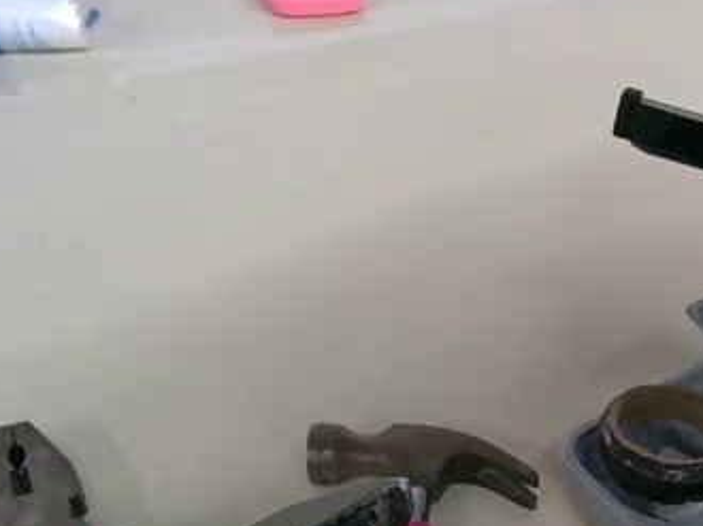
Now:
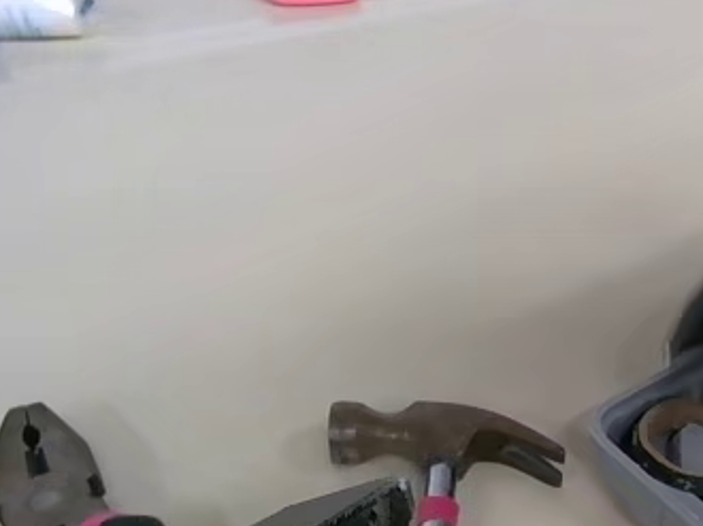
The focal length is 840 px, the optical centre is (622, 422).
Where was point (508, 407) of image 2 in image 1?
[487, 429]
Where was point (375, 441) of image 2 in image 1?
[353, 464]
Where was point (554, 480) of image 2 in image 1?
[529, 502]
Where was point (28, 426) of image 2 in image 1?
[14, 445]
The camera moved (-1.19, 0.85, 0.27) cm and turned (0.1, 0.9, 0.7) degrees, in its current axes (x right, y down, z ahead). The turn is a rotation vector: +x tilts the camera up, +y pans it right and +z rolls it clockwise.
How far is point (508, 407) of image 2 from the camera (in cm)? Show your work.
In image 1: (487, 429)
Lens distortion: small
With the camera's turn undone = (487, 429) rotated by (-0.1, -0.9, -0.7) degrees = (474, 432)
Shift in x = 474 − 508 = -34 px
Pixels from centre = 474 − 622 = -148 px
Depth = (focal length × move right − pixels from centre × move ahead) ÷ shift = (840 × (-1.19) − (-148) × 0.27) ÷ (-34) = (-999.6 − (-39.96)) ÷ (-34) = -959.64 ÷ (-34) = 28.2 cm
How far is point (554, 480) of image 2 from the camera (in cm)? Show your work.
In image 1: (529, 502)
Lens distortion: small
With the camera's turn undone = (529, 502) rotated by (-0.1, -0.9, -0.7) degrees = (517, 505)
Shift in x = 517 − 554 = -37 px
Pixels from centre = 517 − 622 = -105 px
Depth = (focal length × move right − pixels from centre × move ahead) ÷ shift = (840 × (-1.19) − (-105) × 0.27) ÷ (-37) = (-999.6 − (-28.35)) ÷ (-37) = -971.25 ÷ (-37) = 26.2 cm
